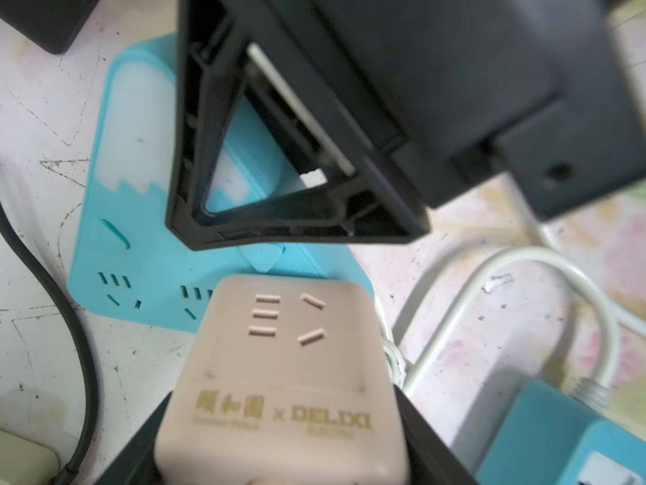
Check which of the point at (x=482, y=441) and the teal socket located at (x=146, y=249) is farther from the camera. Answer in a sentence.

Of the point at (x=482, y=441) and the teal socket located at (x=146, y=249), the more distant from the viewpoint is the point at (x=482, y=441).

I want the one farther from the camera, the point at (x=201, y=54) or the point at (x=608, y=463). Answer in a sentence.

Of the two, the point at (x=201, y=54) and the point at (x=608, y=463), the farther is the point at (x=608, y=463).

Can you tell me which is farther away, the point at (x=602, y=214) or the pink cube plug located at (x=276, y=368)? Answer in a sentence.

Of the point at (x=602, y=214) and the pink cube plug located at (x=276, y=368), the more distant from the viewpoint is the point at (x=602, y=214).

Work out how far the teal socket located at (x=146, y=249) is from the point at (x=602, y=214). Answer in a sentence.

The teal socket located at (x=146, y=249) and the point at (x=602, y=214) are 9.9 inches apart.

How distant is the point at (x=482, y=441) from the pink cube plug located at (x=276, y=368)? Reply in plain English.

Straight-line distance, the pink cube plug located at (x=276, y=368) to the point at (x=482, y=441): 7.1 inches.

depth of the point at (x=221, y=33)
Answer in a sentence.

Relative to the camera, the point at (x=221, y=33) sits at a depth of 2.2 inches.

